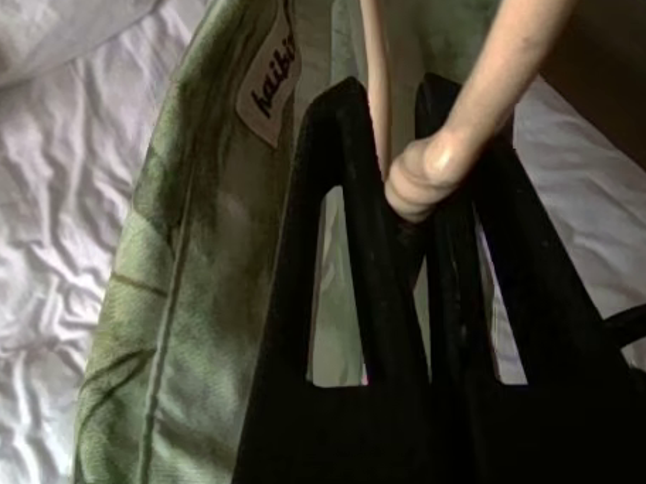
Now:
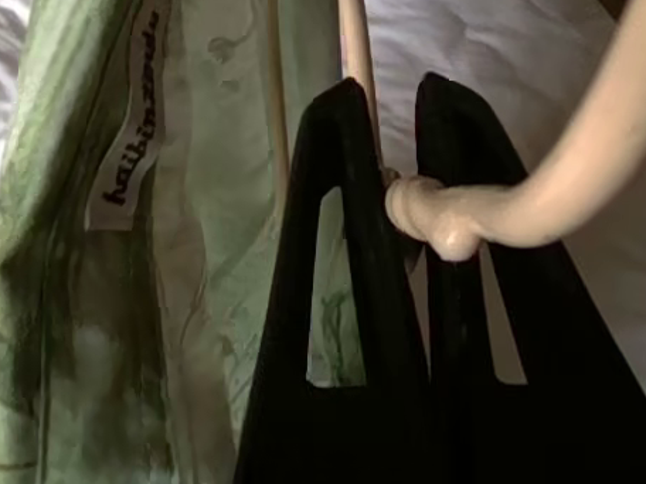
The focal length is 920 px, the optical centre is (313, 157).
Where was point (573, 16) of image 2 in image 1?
out of view
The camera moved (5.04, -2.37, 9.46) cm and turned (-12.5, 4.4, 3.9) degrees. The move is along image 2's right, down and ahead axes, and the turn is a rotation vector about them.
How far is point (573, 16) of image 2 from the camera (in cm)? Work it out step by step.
In image 1: out of view, so can't triangulate
Estimated depth ≈ 91.4 cm
